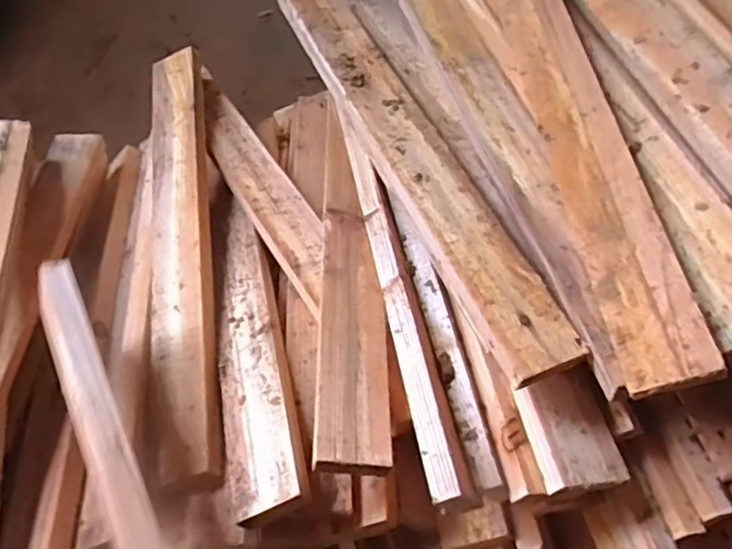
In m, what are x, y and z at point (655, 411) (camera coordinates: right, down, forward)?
(0.205, 0.098, 0.444)

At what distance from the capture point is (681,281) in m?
0.374

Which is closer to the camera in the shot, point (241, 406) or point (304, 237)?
point (241, 406)

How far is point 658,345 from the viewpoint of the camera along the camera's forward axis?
365 millimetres

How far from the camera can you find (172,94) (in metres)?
0.660

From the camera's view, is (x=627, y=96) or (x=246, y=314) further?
(x=246, y=314)

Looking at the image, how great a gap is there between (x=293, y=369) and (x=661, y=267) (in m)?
0.281

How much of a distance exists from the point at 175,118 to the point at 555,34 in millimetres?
381

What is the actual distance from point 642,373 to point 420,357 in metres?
0.143

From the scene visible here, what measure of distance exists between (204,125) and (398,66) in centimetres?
21.0

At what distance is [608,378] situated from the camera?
0.390m

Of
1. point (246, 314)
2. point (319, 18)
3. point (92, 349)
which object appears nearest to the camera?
point (92, 349)

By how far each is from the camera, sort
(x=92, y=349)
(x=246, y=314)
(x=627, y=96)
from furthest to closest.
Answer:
(x=246, y=314), (x=627, y=96), (x=92, y=349)

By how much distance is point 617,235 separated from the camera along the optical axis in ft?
1.333

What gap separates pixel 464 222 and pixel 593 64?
0.174 meters

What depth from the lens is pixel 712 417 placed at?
425 mm

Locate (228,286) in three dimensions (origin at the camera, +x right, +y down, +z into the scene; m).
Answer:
(-0.124, 0.011, 0.557)

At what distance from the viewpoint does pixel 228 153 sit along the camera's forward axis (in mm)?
636

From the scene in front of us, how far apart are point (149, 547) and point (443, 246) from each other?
0.879 ft

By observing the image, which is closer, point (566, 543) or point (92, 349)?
point (92, 349)

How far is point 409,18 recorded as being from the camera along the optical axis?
62.8cm

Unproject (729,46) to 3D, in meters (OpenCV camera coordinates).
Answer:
(0.278, -0.175, 0.473)

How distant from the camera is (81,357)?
42.0 centimetres
